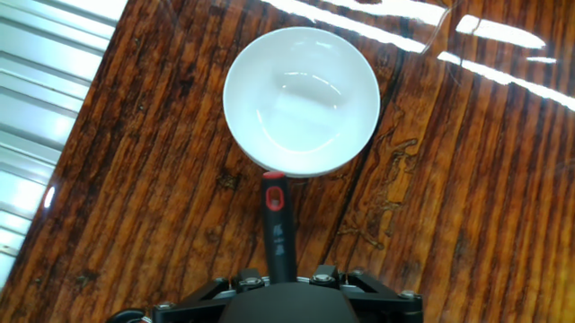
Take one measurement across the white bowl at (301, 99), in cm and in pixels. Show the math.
Actual size ≈ 15.6 cm
Edge pixels: (235, 140), (367, 61)
Size in pixels = sqrt((367 - 235)^2 + (140 - 61)^2) = 154 px
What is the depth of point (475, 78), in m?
0.493
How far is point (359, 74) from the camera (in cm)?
42.0
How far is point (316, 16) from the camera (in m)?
0.500
